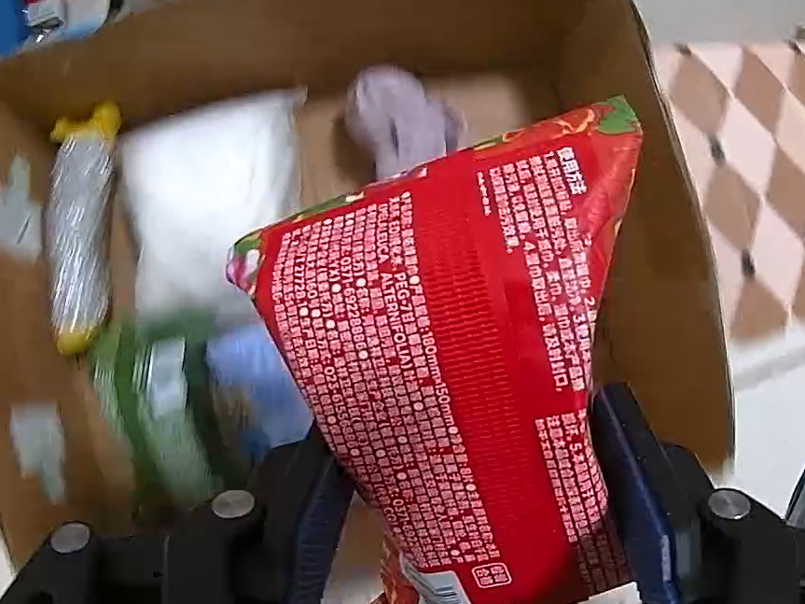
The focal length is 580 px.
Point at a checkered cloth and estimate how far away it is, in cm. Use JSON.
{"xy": [786, 162], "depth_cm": 35.0}
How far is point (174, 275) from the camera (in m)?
0.251
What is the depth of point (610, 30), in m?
0.276
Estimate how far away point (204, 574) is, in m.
0.062
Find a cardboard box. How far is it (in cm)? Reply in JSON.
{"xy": [517, 45], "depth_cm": 30.8}
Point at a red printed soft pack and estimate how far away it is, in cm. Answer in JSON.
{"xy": [428, 306], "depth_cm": 10.1}
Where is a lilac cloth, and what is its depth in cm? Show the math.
Position in the image: (392, 116)
Endpoints: (350, 134), (435, 100)
Size in the image = √((435 − 350)² + (134 − 100)²) = 92 px
True size ≈ 4.6 cm
Distance = focal length × true size ÷ size in the image = 580 × 4.6 ÷ 92 = 29.0 cm
